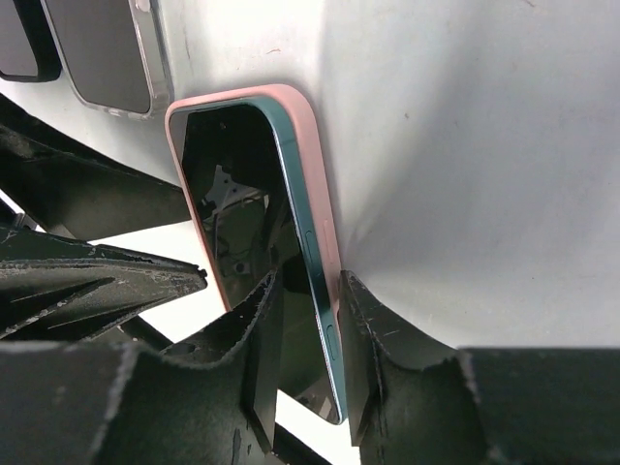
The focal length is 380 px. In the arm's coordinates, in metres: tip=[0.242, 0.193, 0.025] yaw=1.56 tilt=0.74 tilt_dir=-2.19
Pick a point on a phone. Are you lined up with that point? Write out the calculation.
Phone: pixel (315, 243)
Going straight down, the gripper lands at: (311, 277)
Error right in the image: about 0.006 m
Error up in the image: about 0.020 m
Image right, in the arm's axes = (cos(yaw), sin(yaw)) = (cos(1.56), sin(1.56)) = (0.011, 1.000)
Image up, in the arm's axes = (-sin(yaw), cos(yaw)) = (-1.000, 0.011)
Move = error right * image right + error up * image up = 0.006 * (0.011, 1.000) + 0.020 * (-1.000, 0.011) = (-0.020, 0.006) m
Goal = tip + move = (0.242, 0.193) + (-0.020, 0.006) = (0.222, 0.199) m
Length of the move = sqrt((-0.020)^2 + 0.006^2) = 0.021 m
Lined up (within 0.02 m)? 0.021 >= 0.02, so no
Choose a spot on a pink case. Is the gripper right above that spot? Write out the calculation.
Pink case: pixel (312, 127)
Going straight down, the gripper lands at: (311, 277)
Error right in the image: about -0.002 m
Error up in the image: about 0.058 m
Image right, in the arm's axes = (cos(yaw), sin(yaw)) = (cos(1.56), sin(1.56)) = (0.011, 1.000)
Image up, in the arm's axes = (-sin(yaw), cos(yaw)) = (-1.000, 0.011)
Move = error right * image right + error up * image up = -0.002 * (0.011, 1.000) + 0.058 * (-1.000, 0.011) = (-0.058, -0.001) m
Goal = tip + move = (0.242, 0.193) + (-0.058, -0.001) = (0.184, 0.192) m
Length of the move = sqrt((-0.058)^2 + (-0.001)^2) = 0.058 m
Lined up (within 0.02 m)? 0.058 >= 0.02, so no
